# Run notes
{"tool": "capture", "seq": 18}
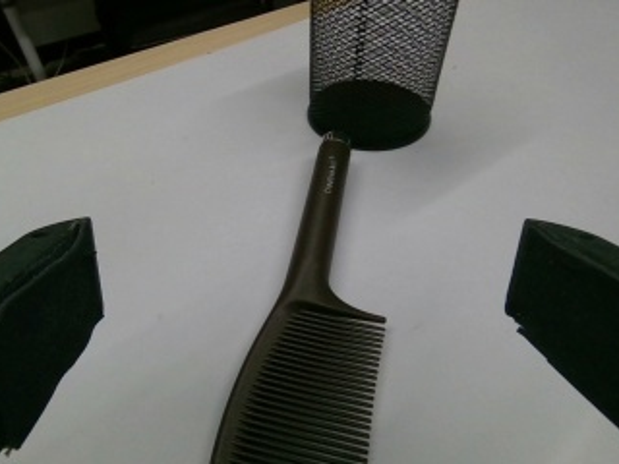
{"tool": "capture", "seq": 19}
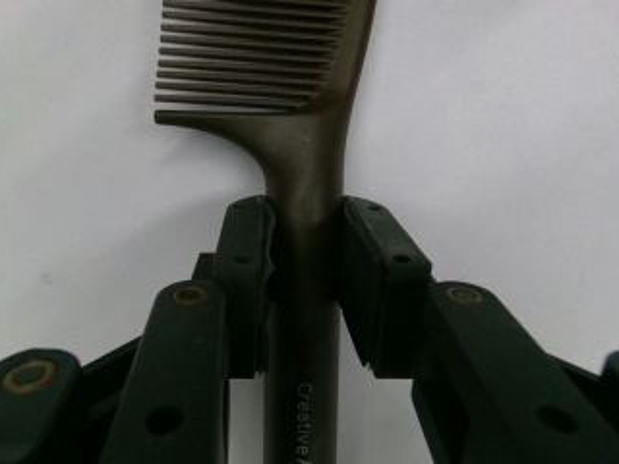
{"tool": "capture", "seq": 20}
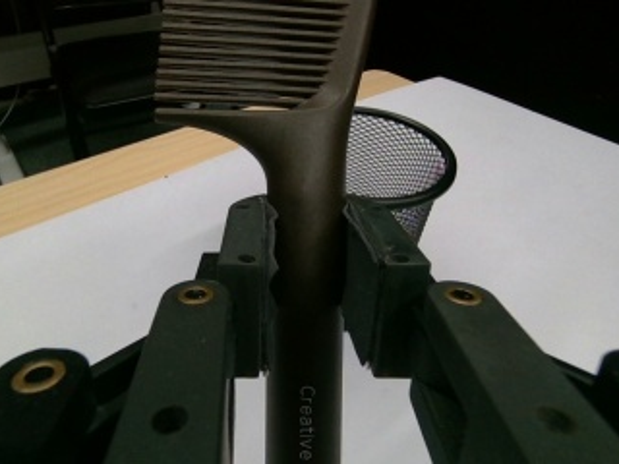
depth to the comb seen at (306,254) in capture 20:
97 mm.
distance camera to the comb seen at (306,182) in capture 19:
89 mm.
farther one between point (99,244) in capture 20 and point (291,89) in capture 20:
Point (99,244) in capture 20.
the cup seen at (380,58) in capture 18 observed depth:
231 mm.
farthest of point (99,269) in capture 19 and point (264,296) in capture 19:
Point (99,269) in capture 19.
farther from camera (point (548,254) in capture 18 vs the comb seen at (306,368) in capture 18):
The comb seen at (306,368) in capture 18.
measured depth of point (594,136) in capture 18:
284 mm.
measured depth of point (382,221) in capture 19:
87 mm.
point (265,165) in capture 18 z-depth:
258 mm.
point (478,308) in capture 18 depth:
190 mm.
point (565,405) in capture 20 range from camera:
52 mm.
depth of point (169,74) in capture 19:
85 mm.
